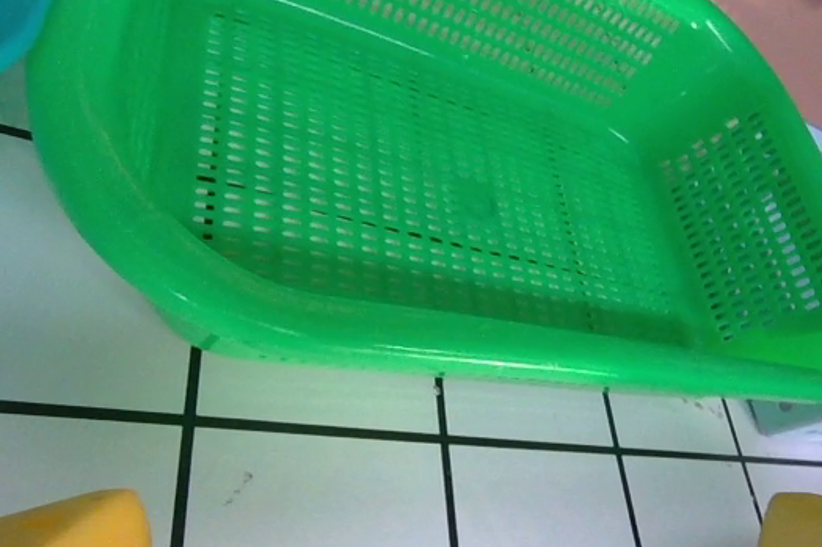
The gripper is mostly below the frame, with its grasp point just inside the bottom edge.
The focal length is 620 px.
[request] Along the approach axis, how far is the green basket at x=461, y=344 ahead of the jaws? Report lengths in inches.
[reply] 2.5
